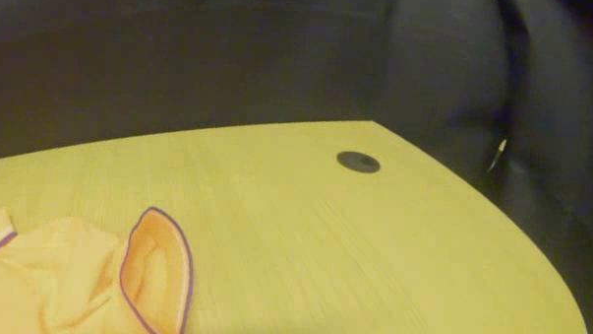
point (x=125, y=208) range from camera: 23.6 centimetres
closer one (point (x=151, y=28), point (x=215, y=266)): point (x=215, y=266)
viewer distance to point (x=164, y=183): 28.0 centimetres
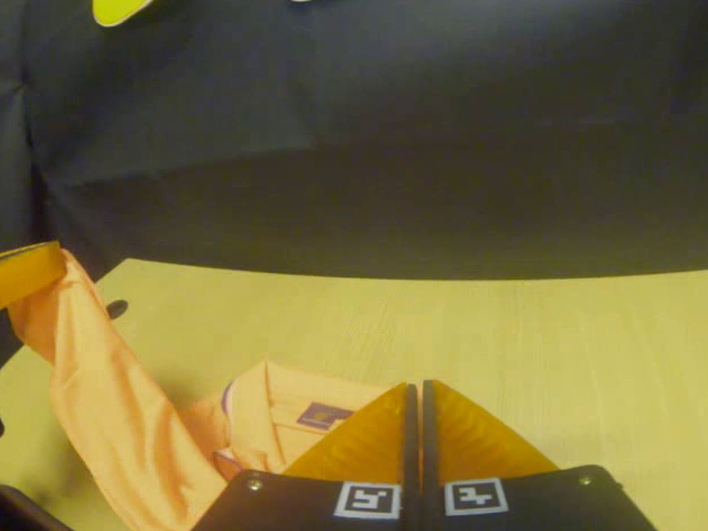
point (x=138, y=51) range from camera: 36.8 centimetres
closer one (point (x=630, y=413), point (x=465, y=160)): point (x=630, y=413)
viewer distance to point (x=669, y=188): 24.0 centimetres
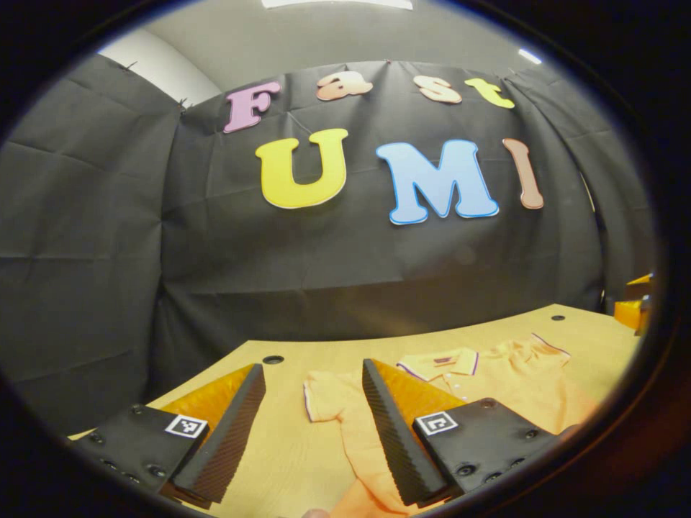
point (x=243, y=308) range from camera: 73.1 centimetres
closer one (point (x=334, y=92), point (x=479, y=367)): point (x=479, y=367)
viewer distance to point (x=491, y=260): 65.9 centimetres
